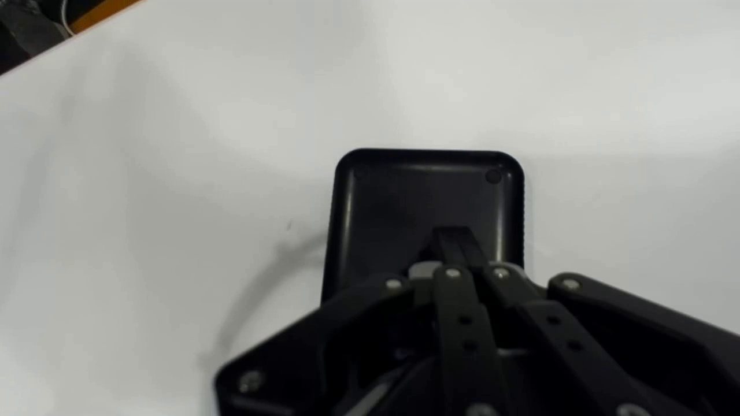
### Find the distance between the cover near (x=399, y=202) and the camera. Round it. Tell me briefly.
From where the picture was taken, the cover near (x=399, y=202) is about 19 centimeters away.

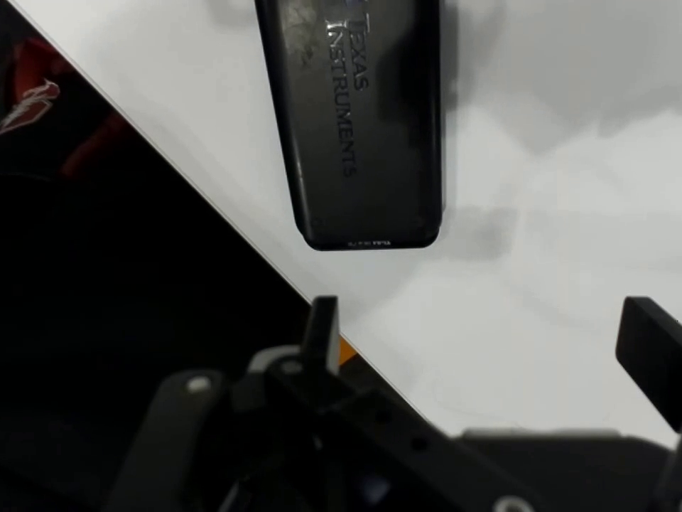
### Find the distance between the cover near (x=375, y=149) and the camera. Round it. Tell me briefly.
From where the picture was taken, the cover near (x=375, y=149) is about 27 centimeters away.

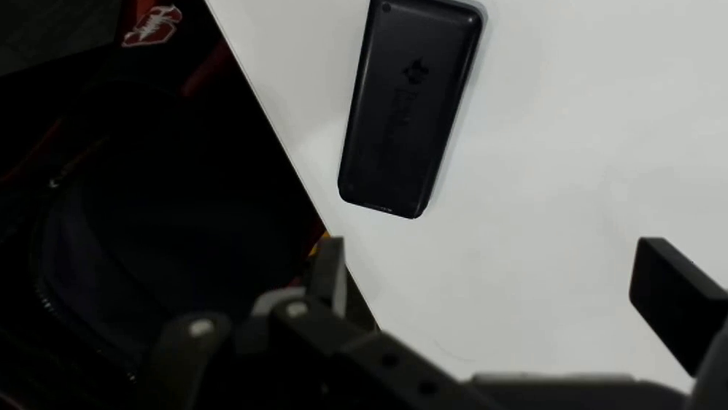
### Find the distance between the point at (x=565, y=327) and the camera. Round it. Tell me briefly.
From where the picture was taken, the point at (x=565, y=327) is about 57 centimeters away.

